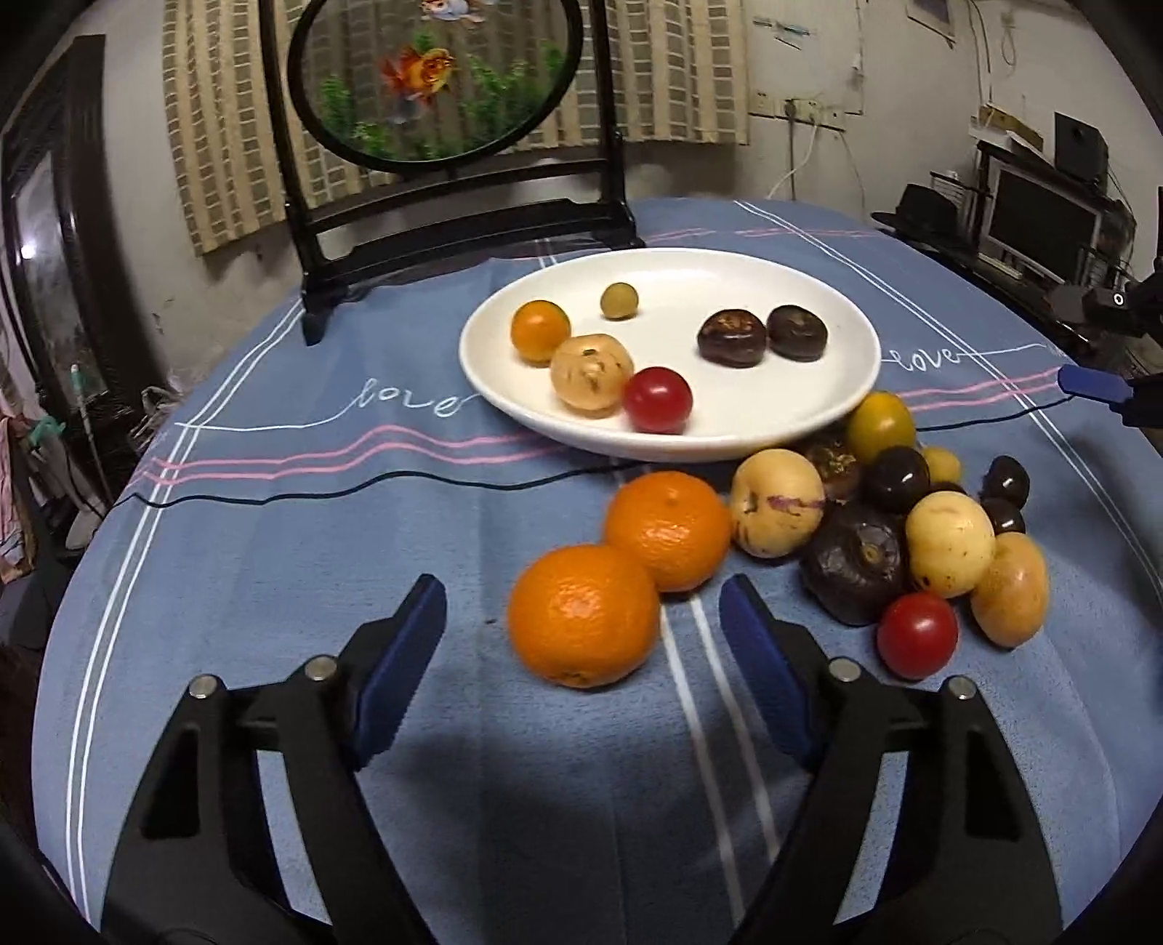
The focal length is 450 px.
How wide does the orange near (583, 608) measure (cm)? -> 4.4 centimetres.
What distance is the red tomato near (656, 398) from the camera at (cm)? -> 19.7 centimetres.
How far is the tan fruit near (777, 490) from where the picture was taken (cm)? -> 14.7 centimetres.
